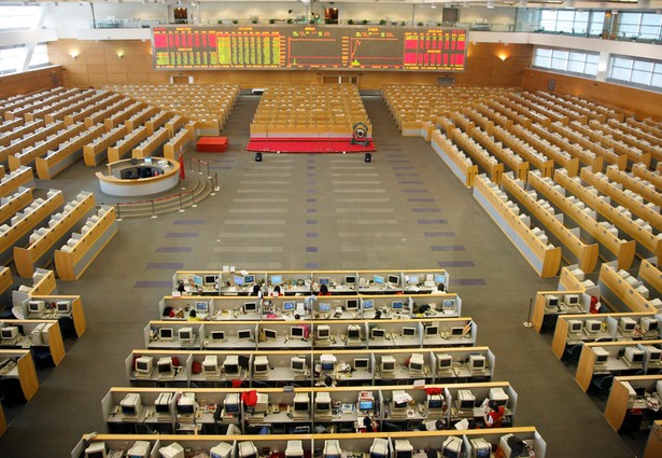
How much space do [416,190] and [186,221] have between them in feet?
30.1

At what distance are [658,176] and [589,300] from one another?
9.78 metres

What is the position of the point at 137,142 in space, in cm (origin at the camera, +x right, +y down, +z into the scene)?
(-921, -409, 2617)

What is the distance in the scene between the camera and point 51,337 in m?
11.7

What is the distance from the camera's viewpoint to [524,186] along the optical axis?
71.4 feet

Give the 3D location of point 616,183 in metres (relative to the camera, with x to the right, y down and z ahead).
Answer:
(10.13, -1.60, 19.55)

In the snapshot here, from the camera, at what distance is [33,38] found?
35031mm

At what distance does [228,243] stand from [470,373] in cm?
920

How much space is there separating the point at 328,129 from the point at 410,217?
10973 millimetres

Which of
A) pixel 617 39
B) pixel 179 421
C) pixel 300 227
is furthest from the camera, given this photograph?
pixel 617 39

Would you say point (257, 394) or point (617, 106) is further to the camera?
point (617, 106)

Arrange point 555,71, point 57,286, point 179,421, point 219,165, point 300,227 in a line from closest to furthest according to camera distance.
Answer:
point 179,421 → point 57,286 → point 300,227 → point 219,165 → point 555,71

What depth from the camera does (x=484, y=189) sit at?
20250mm

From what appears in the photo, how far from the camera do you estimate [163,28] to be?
3516 cm

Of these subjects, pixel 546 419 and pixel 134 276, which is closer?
pixel 546 419

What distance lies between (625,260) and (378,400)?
951cm

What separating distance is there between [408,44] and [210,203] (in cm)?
2099

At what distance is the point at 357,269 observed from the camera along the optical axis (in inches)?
625

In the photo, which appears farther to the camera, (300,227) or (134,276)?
(300,227)

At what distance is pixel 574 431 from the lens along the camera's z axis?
33.7ft

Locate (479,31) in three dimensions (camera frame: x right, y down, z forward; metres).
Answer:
(10.18, -13.51, 37.75)

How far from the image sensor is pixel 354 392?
9.98m

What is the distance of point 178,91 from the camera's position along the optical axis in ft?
117
